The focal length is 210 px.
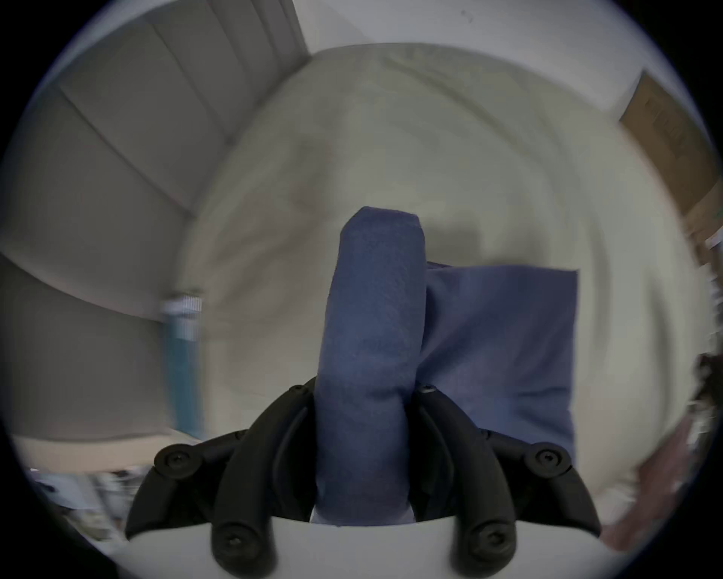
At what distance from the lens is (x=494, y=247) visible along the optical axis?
0.536ft

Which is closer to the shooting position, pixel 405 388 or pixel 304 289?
pixel 405 388

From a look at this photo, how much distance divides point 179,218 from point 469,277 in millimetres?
346

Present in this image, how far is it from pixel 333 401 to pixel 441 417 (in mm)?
43

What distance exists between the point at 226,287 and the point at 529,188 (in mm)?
359

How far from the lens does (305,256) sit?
0.655 ft

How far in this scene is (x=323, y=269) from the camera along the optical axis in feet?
0.63

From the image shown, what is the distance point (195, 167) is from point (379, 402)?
36.2 cm

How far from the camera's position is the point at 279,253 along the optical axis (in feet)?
0.68

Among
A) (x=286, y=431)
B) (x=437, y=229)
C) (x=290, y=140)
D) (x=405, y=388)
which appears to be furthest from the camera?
(x=290, y=140)

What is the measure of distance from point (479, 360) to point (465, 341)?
0.066 feet

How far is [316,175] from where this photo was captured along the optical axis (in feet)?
0.75

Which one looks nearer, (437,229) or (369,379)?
(369,379)

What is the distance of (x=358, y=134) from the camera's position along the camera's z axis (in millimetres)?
236

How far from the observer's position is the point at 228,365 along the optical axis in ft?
0.62

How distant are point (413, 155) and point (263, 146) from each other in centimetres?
24.9

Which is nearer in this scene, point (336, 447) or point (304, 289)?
point (336, 447)

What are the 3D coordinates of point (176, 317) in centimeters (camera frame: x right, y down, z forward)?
(-24.2, 3.6, 21.0)

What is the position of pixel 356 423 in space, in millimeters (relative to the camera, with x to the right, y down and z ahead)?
(-2, 53, 75)

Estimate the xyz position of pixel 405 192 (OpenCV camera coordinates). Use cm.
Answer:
(4.4, -9.8, 19.6)

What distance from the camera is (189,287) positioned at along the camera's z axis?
0.23 meters

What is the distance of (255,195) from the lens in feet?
0.80

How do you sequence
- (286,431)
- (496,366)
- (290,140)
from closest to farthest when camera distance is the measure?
(286,431) → (496,366) → (290,140)
